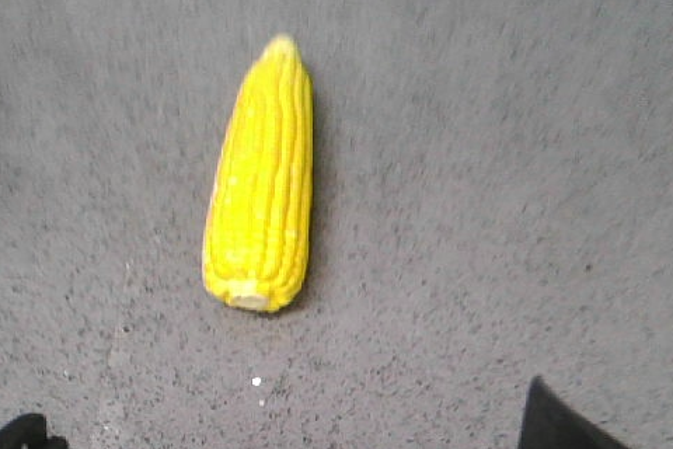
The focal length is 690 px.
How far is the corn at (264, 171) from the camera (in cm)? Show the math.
Actual size ~ 4.8 cm
Edge pixels: (218, 166), (311, 178)
Size in the image = sqrt((311 - 218)**2 + (178 - 166)**2) = 94 px
Depth = focal length * actual size / size in the image = 690 * 4.8 / 94 = 35.2 cm
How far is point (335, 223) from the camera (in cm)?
37.6
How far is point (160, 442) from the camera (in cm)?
31.6
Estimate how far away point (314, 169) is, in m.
0.398
